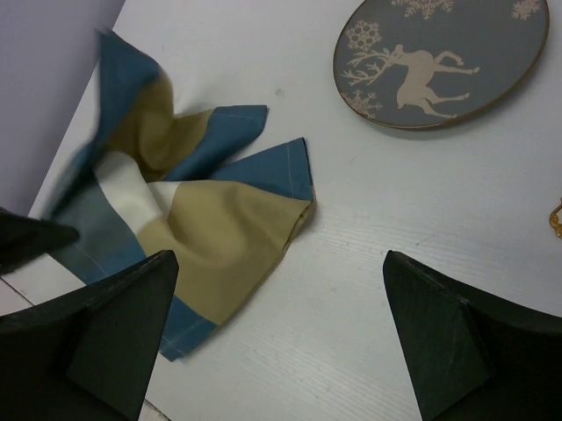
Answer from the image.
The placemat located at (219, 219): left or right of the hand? Left
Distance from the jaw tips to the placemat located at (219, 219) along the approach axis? Roughly 162 millimeters
